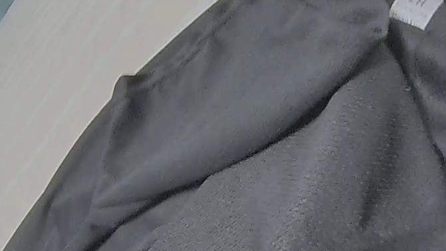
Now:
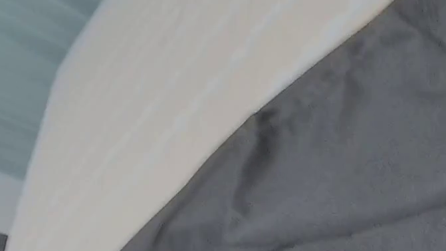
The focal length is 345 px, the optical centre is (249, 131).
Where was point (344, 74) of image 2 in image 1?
[210, 34]
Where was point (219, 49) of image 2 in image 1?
[110, 28]
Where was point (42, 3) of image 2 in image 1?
out of view
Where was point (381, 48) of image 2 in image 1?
[243, 5]
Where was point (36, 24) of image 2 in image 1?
out of view
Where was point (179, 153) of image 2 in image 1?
[69, 131]
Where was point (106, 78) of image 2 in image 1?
[13, 70]
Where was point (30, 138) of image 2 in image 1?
out of view
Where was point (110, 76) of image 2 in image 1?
[17, 67]
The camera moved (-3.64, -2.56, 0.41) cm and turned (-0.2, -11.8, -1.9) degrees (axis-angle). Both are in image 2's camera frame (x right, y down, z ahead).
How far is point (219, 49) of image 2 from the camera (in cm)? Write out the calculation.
Same point in image 1: (110, 28)
Lens distortion: too large to triangulate
Depth: about 34.5 cm
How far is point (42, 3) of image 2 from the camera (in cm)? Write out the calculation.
Same point in image 1: out of view, so can't triangulate
Depth: about 149.2 cm
